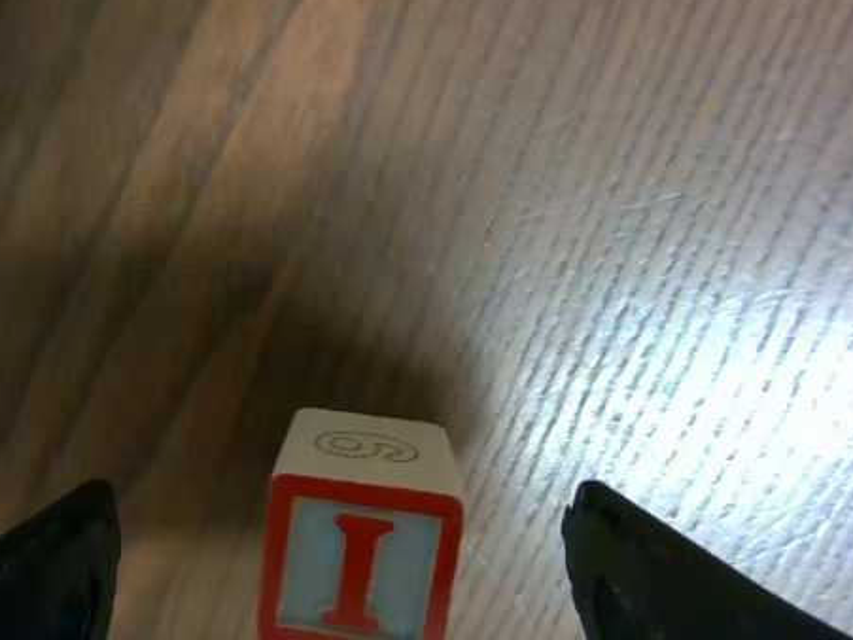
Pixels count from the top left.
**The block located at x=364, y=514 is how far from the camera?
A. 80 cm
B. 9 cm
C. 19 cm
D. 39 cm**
B

